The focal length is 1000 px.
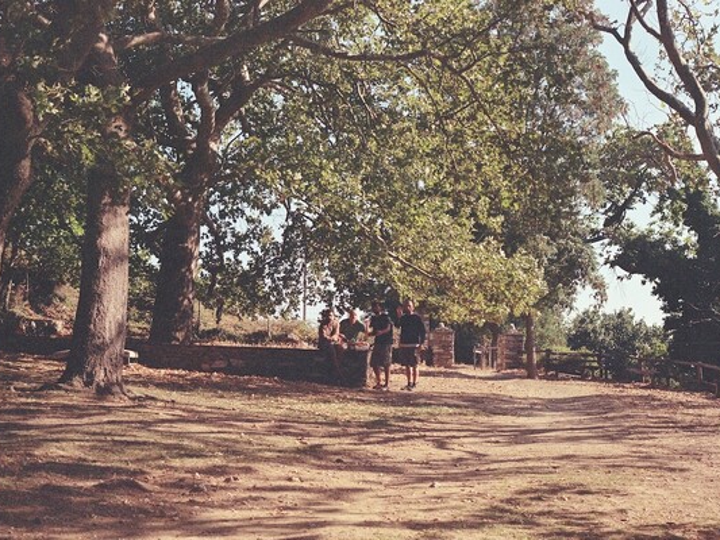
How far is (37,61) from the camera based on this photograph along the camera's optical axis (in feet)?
32.1

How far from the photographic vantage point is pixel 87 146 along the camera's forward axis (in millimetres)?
9774

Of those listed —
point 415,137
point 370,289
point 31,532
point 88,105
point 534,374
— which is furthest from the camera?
point 534,374

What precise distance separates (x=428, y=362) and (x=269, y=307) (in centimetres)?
1255

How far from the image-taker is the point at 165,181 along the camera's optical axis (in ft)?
37.9

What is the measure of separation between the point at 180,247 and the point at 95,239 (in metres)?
9.00

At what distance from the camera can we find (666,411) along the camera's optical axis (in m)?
19.0

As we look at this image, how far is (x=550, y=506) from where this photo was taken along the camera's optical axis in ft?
28.2

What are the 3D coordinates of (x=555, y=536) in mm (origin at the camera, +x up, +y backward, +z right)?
(-2017, -7515, 1481)

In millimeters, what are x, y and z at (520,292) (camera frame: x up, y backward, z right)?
(-457, -20371, 3293)

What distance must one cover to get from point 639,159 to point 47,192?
12291 mm

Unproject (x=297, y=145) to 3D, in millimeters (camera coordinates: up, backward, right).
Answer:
(2156, -17179, -1072)

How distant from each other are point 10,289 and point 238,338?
743 cm

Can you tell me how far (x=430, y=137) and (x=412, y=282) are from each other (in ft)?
15.0

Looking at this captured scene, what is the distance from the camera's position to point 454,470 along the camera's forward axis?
10955mm

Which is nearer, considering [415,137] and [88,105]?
[88,105]

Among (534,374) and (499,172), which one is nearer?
(499,172)

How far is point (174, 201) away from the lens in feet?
53.9

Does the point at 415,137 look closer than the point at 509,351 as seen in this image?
Yes

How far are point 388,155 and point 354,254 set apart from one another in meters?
2.52

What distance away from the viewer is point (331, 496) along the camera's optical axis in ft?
30.1

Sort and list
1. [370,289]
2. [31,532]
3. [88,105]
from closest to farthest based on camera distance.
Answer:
[31,532] < [88,105] < [370,289]

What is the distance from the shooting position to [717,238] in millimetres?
36514
